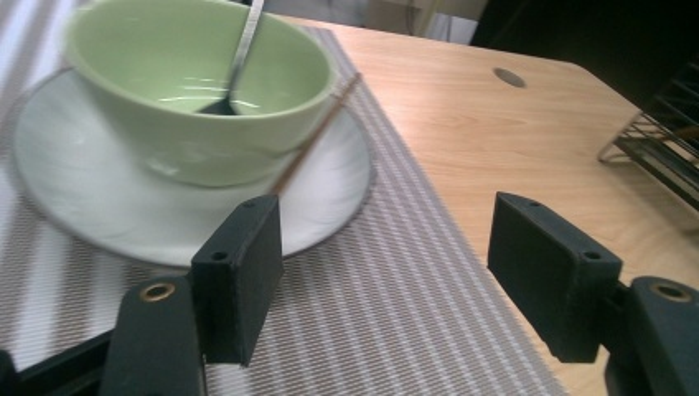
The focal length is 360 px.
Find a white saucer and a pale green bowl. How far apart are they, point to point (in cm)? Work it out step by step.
White saucer: pixel (147, 216), depth ~ 17.5 cm
Pale green bowl: pixel (152, 47), depth ~ 19.6 cm
Gap in the image plane ~ 9.3 cm
Depth gap = 19.6 - 17.5 = 2.1 cm
Straight-line distance = sqrt(gap in the image plane**2 + depth gap**2) = sqrt(9.3**2 + 2.1**2) = 9.5 cm
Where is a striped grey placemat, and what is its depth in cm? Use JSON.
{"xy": [391, 322], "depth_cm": 18.3}
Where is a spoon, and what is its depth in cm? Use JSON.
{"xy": [221, 106], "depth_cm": 20.4}
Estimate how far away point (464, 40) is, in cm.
182.7
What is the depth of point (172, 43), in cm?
20.4
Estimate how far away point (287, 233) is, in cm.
19.0
